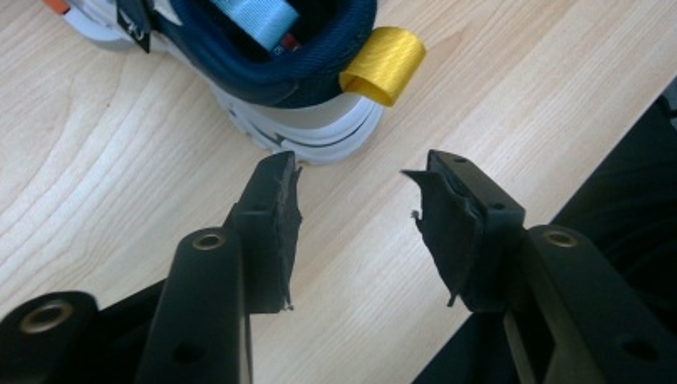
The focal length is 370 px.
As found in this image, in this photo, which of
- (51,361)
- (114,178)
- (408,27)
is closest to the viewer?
(51,361)

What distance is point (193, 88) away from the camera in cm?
20.8

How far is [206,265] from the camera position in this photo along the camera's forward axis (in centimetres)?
6.9

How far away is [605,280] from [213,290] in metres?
0.069

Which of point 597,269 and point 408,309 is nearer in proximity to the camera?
point 597,269

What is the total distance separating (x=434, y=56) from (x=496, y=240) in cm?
17.5

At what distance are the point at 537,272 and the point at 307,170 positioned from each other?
156 millimetres

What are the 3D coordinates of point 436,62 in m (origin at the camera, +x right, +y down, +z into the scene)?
(0.060, -0.080, 0.224)

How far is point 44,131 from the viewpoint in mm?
199

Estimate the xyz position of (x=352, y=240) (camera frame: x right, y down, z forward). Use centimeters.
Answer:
(0.8, 2.8, 21.3)

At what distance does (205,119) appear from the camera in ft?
0.682

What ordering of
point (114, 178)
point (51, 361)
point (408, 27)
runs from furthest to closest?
1. point (408, 27)
2. point (114, 178)
3. point (51, 361)

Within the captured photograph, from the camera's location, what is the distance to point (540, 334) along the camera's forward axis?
0.227 ft

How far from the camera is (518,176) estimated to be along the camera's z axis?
0.739ft

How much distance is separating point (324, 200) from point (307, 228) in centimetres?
1.9

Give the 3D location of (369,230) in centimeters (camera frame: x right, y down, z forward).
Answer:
(1.8, 2.3, 21.4)

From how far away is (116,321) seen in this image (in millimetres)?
66

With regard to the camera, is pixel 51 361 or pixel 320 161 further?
pixel 320 161

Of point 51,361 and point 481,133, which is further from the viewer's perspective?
point 481,133

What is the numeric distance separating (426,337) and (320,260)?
3.05 inches

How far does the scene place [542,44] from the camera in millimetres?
232

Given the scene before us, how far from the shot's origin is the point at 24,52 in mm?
200

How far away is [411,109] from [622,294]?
6.84 inches
